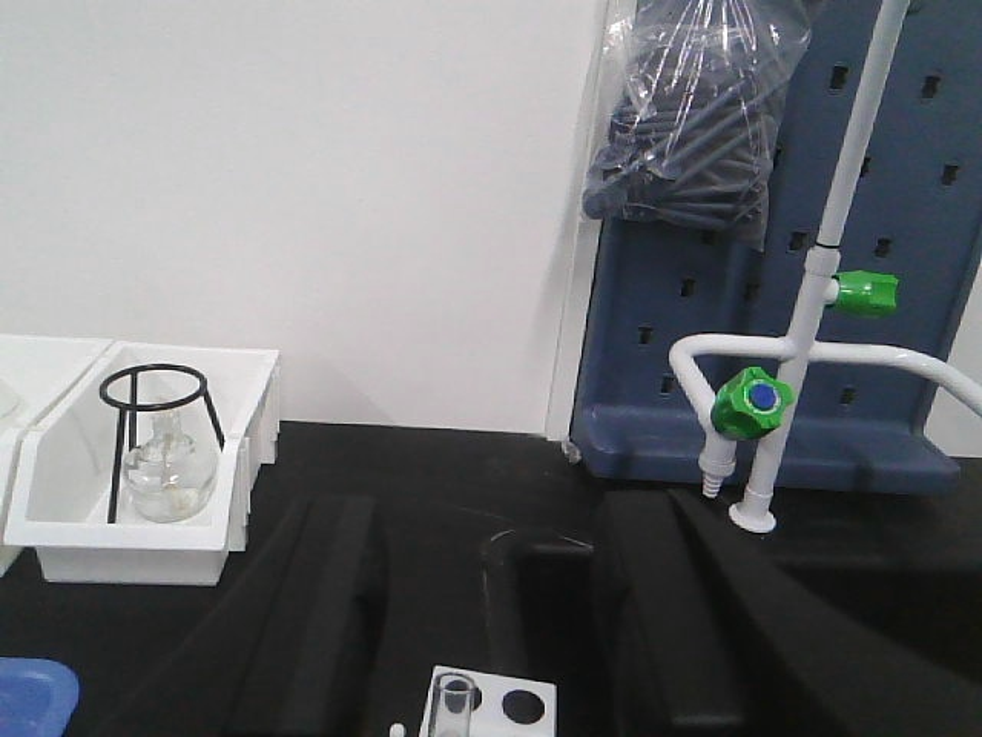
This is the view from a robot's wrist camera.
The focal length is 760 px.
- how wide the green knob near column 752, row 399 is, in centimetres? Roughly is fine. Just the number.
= 4
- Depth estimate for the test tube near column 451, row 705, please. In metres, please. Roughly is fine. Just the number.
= 0.41
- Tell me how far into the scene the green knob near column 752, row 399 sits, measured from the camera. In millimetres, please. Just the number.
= 479
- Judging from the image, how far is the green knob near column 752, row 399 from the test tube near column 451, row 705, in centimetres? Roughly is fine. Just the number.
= 25
